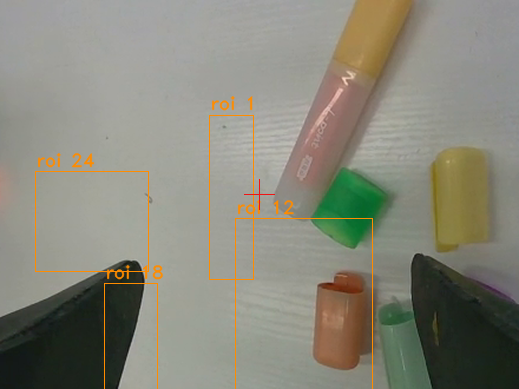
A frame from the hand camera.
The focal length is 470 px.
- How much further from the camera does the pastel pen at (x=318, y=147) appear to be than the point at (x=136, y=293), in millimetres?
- 74 mm
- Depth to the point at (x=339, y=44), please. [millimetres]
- 211 mm
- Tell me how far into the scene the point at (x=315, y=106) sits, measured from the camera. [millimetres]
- 220 mm
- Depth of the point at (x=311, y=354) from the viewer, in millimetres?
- 244 mm
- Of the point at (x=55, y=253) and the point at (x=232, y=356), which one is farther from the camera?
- the point at (x=55, y=253)
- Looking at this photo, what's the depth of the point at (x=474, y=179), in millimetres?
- 184 mm
